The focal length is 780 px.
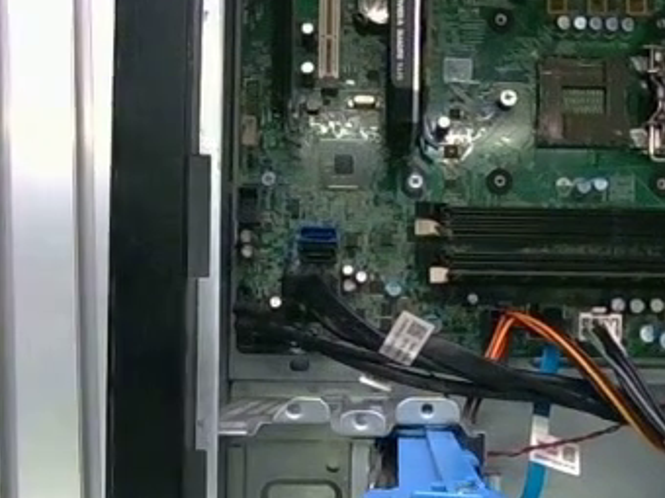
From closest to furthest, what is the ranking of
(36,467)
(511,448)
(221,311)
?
(221,311)
(511,448)
(36,467)

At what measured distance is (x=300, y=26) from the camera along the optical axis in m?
0.364

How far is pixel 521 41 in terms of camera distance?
36.3 centimetres

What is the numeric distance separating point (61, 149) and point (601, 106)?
0.833 ft

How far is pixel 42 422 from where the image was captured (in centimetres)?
36.9

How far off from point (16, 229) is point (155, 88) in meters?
0.209

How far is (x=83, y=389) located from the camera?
0.370m

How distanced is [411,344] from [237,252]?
10.8cm

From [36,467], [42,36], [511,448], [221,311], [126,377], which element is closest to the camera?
[126,377]

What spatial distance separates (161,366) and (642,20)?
0.929 ft

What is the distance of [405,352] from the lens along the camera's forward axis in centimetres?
28.1

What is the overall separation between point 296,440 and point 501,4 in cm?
22.3

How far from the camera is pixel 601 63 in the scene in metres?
0.358

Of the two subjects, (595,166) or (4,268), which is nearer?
(595,166)

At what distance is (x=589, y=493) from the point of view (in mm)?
351

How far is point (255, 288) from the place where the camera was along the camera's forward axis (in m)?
0.352

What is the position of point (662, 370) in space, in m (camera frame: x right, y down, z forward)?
(0.154, 0.056, 0.350)

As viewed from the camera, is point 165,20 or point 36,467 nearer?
point 165,20

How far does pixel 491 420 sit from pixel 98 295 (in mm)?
194

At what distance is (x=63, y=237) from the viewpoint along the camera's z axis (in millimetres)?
379

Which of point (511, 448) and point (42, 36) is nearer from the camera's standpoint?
point (511, 448)

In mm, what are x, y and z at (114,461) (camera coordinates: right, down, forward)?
(-54, 53, 192)

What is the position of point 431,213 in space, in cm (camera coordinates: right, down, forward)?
(4.3, -1.5, 34.0)
